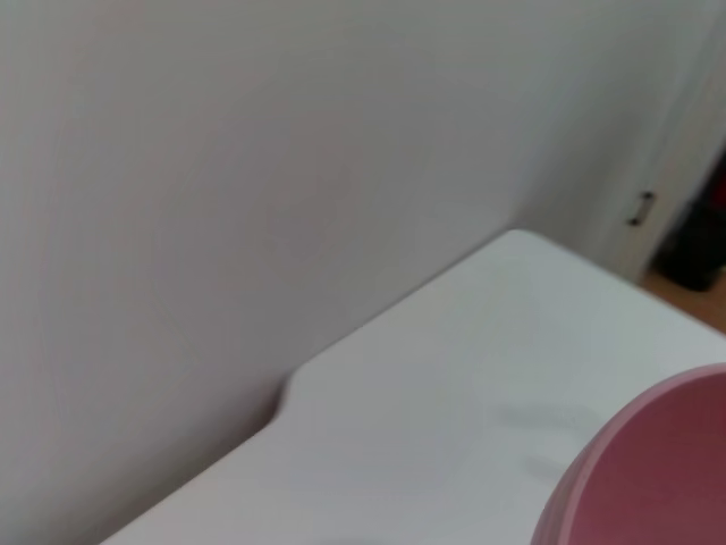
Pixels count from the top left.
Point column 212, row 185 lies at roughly 32.9cm from the camera.
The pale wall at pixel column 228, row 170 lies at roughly 33.3cm from the camera.
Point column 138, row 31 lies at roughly 25.7cm from the camera.
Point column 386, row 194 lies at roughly 47.5cm from the camera.
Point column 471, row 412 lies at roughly 49.9cm from the camera.
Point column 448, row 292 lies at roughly 62.1cm from the camera.
